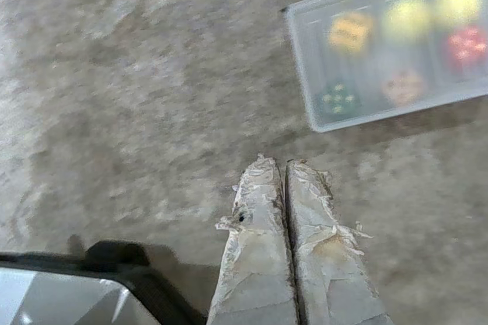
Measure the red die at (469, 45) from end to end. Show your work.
Real span ~ 5.0 cm
Endpoints: (449, 53), (487, 40)
Span in the image = sqrt((487 - 449)**2 + (53 - 40)**2) = 40 px
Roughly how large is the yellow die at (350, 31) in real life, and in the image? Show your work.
Real span ~ 5.7 cm
Endpoints: (343, 51), (357, 12)
Span in the image = sqrt((357 - 343)**2 + (51 - 12)**2) = 41 px
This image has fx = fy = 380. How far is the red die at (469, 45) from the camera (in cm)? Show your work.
Distance = focal length * real span / span in the image = 380 * 5.0 / 40 = 47.5 cm
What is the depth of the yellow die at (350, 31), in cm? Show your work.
Distance = focal length * real span / span in the image = 380 * 5.7 / 41 = 52.8 cm
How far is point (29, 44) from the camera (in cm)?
71.7
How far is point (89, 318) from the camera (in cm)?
39.4
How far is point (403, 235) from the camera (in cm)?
57.7
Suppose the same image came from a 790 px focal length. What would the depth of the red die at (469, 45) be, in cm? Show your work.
Distance = focal length * real span / span in the image = 790 * 5.0 / 40 = 98.8 cm
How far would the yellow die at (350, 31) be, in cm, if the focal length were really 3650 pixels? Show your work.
Distance = focal length * real span / span in the image = 3650 * 5.7 / 41 = 507.4 cm
